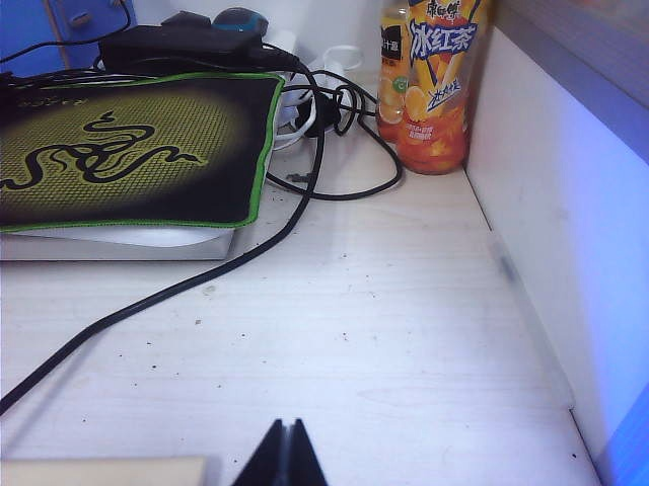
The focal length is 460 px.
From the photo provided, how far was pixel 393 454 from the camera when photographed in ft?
0.74

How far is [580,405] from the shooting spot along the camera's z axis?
23.8 centimetres

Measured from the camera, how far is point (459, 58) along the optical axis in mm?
376

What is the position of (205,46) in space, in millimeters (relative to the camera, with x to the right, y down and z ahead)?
(-123, -193, 457)

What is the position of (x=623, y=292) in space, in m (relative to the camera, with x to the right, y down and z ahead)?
(0.129, 0.022, 0.204)

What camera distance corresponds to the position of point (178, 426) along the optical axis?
23.8cm

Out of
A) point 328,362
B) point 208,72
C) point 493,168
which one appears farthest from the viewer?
point 208,72

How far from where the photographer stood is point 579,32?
245 mm

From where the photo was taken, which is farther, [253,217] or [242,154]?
[242,154]

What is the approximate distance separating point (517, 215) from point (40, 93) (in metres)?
0.45

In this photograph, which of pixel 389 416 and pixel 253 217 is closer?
pixel 389 416

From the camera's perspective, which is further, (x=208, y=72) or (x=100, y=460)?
(x=208, y=72)

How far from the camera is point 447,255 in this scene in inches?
13.56

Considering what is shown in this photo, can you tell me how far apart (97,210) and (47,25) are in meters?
0.30

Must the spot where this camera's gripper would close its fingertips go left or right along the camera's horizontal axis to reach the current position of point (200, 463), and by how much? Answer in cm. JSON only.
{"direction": "left", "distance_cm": 5.2}

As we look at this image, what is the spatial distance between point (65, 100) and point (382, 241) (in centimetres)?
32.5

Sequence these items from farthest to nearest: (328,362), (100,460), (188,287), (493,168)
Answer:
(493,168) > (188,287) > (328,362) > (100,460)

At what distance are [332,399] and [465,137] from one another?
287mm

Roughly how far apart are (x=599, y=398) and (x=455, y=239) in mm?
162

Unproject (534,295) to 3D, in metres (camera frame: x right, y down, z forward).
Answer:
(0.130, 0.034, 0.294)

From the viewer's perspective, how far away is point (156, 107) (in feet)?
1.34

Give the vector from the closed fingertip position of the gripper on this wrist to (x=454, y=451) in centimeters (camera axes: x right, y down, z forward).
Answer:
(7.0, 6.5, 13.0)

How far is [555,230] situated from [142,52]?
16.47 inches

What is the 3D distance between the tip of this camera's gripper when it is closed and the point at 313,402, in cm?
16.0

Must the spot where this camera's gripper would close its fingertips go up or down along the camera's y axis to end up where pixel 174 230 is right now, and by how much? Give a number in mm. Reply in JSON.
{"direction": "up", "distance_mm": 44}

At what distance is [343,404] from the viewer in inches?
9.72

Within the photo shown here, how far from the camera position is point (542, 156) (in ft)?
0.93
